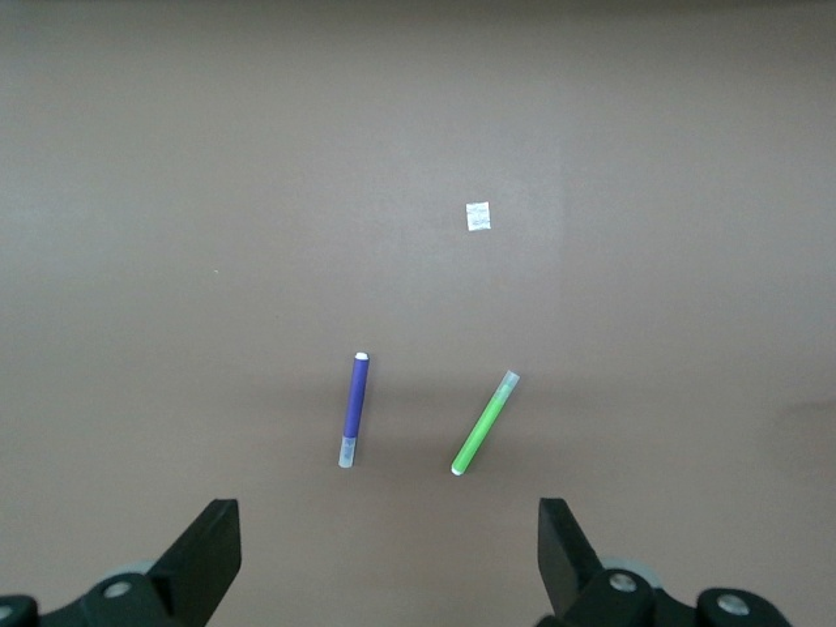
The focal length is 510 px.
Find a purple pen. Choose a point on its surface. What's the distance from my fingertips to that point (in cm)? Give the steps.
Where the fingertips would meet: at (390, 510), depth ≈ 16.4 cm
Purple pen: at (361, 359), depth ≈ 56.6 cm
Forward = object depth − fingertip depth = 56.6 − 16.4 = 40.2 cm
Right of the fingertips ≈ -5.8 cm
Down from the fingertips ≈ -1.7 cm
Distance = √(forward² + right² + down²) = √(40.2² + (-5.8)² + (-1.7)²) = 40.7 cm
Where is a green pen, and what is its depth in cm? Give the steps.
Location: (483, 425)
Edge pixels: (455, 473), (514, 373)
Size in pixels = √((514 − 455)² + (473 − 373)²) = 116 px
Actual size ≈ 12.9 cm
Depth = focal length × actual size / size in pixels = 510 × 12.9 / 116 = 56.7 cm
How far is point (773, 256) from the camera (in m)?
0.534
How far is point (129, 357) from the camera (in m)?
0.588
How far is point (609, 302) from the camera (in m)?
0.549
